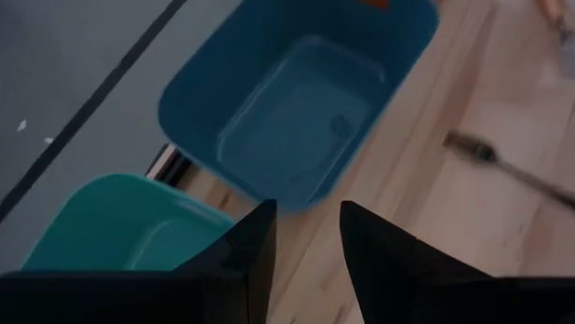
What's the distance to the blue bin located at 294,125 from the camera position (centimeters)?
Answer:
It's 38.8 centimeters away.
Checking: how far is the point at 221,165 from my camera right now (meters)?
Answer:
Estimated at 0.370 meters.
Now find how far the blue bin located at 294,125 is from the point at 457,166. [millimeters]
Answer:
Looks like 204 millimeters.
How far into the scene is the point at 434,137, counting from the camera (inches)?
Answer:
It's about 14.7 inches away.
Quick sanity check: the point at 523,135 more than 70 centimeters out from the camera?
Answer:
No
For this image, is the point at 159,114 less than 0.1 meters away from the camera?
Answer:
No
